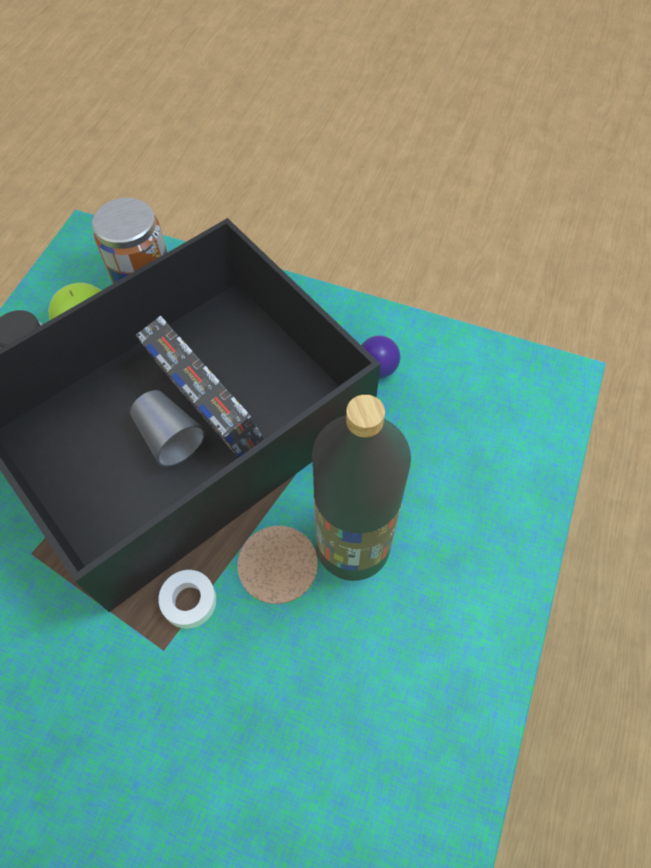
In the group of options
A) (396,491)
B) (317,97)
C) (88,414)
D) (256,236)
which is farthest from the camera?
(317,97)

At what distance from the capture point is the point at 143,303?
0.91 metres

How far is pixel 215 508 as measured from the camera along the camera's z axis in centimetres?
77.5

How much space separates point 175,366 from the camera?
0.83 metres

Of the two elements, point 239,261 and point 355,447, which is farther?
point 239,261

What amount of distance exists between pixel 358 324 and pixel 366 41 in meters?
2.21

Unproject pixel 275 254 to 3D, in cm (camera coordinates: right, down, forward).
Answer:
(-15.6, -56.4, 218.3)

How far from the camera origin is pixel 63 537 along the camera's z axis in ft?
2.63

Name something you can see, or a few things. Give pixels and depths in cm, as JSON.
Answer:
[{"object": "box", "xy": [201, 387], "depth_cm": 81.3}, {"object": "bottle", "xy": [358, 489], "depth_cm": 58.8}]

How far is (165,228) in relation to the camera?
223.8cm

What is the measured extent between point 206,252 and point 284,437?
1.014ft

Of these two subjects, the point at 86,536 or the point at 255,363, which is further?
the point at 255,363

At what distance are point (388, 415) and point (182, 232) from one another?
1.56 meters

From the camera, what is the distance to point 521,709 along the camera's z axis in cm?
73.2

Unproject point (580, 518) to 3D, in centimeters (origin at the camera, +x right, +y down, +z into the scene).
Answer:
(64.5, 21.4, 175.7)

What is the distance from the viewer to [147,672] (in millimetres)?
751

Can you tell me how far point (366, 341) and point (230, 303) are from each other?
8.55 inches

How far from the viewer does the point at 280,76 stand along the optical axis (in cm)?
260.6
